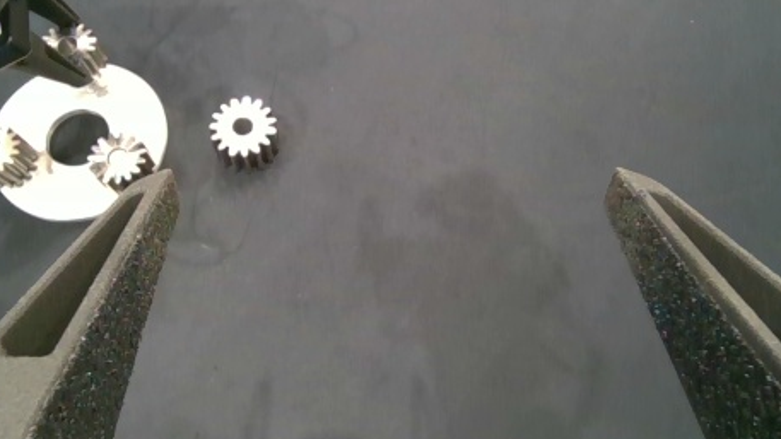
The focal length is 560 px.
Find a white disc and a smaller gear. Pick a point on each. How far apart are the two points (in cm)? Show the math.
White disc: at (62, 195), depth ≈ 41.7 cm
Smaller gear: at (122, 163), depth ≈ 40.1 cm
Offset in the image plane ≈ 5.7 cm
Depth offset = 41.7 − 40.1 = 1.6 cm
Distance = √(offset in the image plane² + depth offset²) = √(5.7² + 1.6²) = 5.9 cm
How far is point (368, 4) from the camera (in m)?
0.491
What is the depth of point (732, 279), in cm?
9.4
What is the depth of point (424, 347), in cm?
39.2
